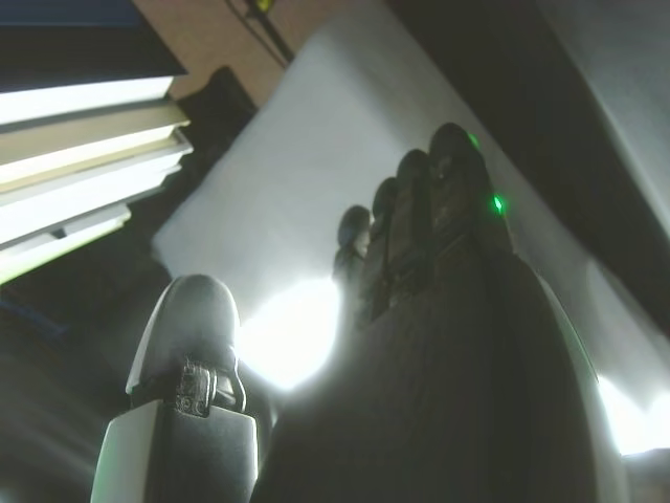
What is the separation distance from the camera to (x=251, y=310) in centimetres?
57.0
